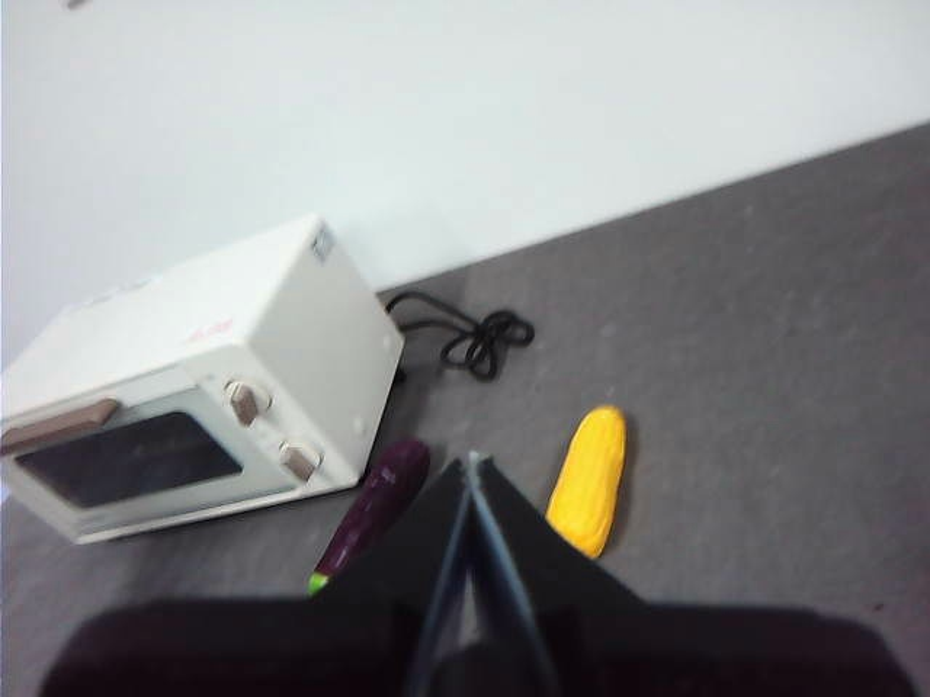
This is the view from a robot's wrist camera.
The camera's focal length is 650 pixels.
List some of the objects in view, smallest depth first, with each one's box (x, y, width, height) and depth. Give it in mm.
1. yellow corn cob: [546, 405, 80, 153]; 447 mm
2. white toaster oven: [0, 216, 403, 327]; 502 mm
3. purple eggplant: [308, 440, 122, 155]; 558 mm
4. black power cord: [385, 290, 150, 92]; 670 mm

